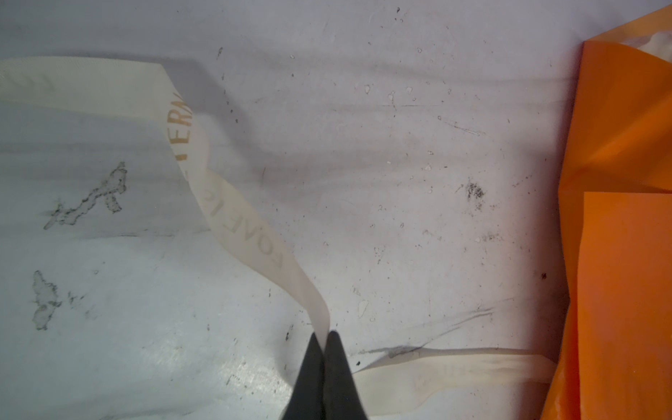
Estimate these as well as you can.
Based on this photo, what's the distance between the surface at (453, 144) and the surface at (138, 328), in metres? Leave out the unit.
0.237
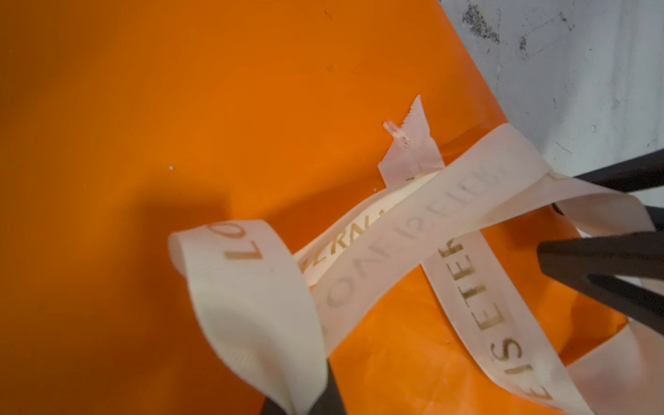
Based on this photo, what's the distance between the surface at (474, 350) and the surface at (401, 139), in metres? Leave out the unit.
0.077
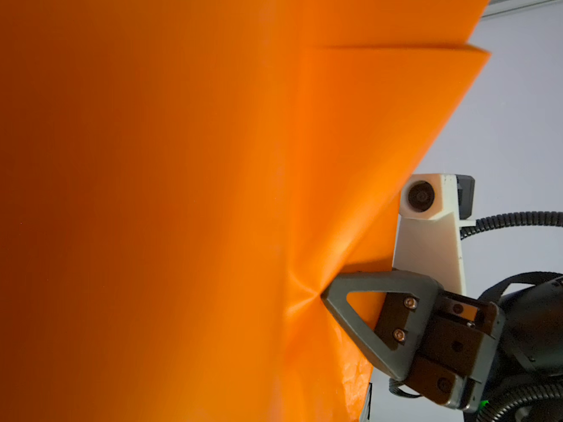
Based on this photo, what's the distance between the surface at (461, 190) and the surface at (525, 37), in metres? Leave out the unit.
0.540
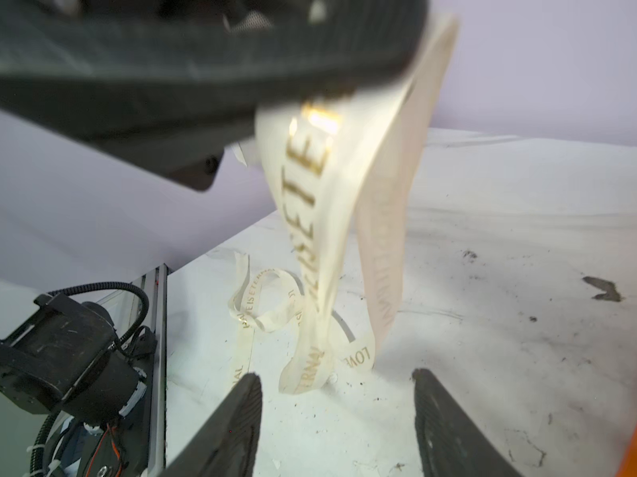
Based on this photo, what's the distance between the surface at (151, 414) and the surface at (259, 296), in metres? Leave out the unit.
0.175
